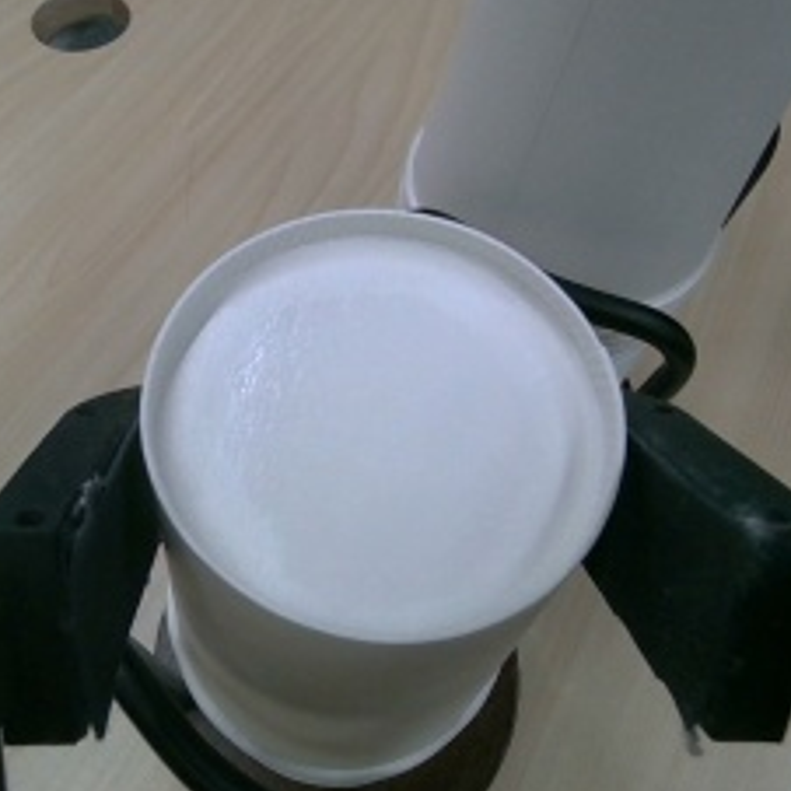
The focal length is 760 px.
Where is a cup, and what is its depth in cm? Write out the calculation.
Position in the image: (383, 411)
Endpoints: (155, 346), (534, 610)
Size in the image = sqrt((534 - 155)**2 + (610 - 346)**2) = 462 px
True size ~ 4.9 cm
Depth = focal length * true size / size in the image = 760 * 4.9 / 462 = 8.1 cm
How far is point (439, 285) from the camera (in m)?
0.09
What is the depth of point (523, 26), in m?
0.13
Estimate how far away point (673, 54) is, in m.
0.12
